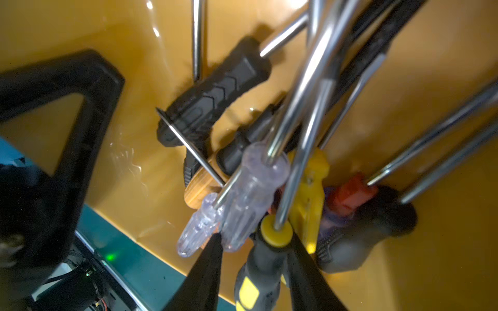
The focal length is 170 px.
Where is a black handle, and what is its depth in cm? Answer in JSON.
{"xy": [196, 110], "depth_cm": 8.9}
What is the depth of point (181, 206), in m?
0.143
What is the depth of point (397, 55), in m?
0.065
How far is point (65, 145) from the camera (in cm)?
7.0
